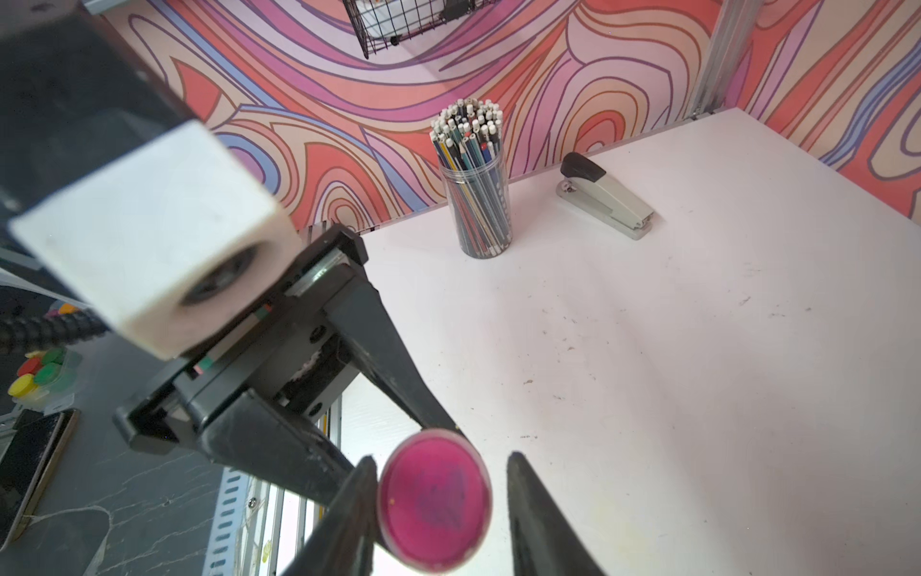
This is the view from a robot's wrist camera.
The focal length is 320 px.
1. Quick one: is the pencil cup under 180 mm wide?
yep
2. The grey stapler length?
approx. 145 mm
